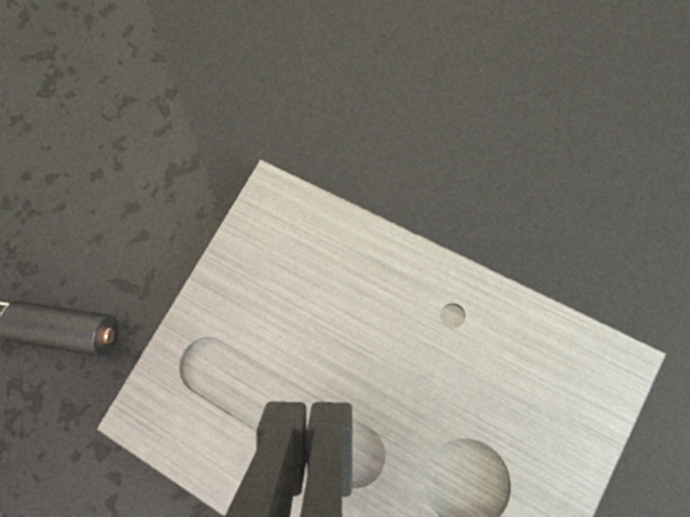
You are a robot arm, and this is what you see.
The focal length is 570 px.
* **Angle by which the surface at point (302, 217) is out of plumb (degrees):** 90
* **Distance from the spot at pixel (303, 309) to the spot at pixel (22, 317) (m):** 0.09
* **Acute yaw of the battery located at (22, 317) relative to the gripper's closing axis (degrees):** 9
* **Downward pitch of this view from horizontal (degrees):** 73
